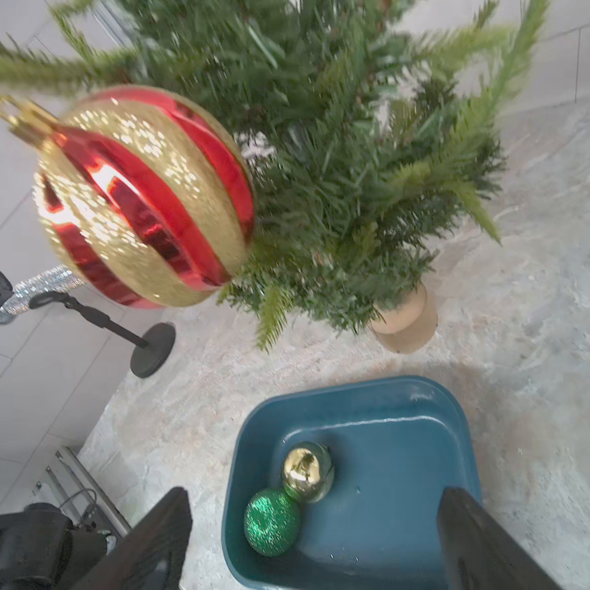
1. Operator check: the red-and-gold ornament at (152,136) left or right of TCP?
left
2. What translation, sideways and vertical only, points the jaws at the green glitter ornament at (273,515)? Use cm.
4.1 cm to the left; 23.2 cm down
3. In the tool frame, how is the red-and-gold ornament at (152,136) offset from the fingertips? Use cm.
5.1 cm to the left; 8.8 cm up; 5.2 cm forward
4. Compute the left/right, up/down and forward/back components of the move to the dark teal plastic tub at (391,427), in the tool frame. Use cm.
8.4 cm to the right; 17.8 cm down; 20.9 cm forward
